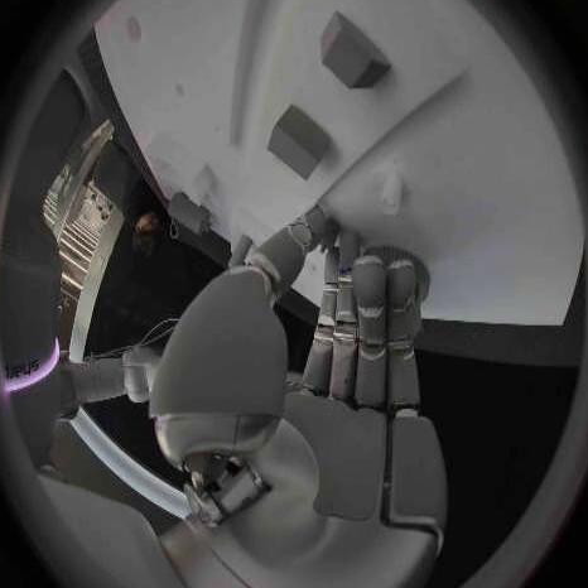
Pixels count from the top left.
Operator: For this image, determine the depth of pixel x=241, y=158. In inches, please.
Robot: 4.3 in.
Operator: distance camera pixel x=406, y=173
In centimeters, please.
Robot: 6.4 cm.
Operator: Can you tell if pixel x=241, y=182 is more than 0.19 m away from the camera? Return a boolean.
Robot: False
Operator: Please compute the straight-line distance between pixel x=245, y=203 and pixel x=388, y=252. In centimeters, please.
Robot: 13.5 cm.
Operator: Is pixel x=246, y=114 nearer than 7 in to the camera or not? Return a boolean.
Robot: True
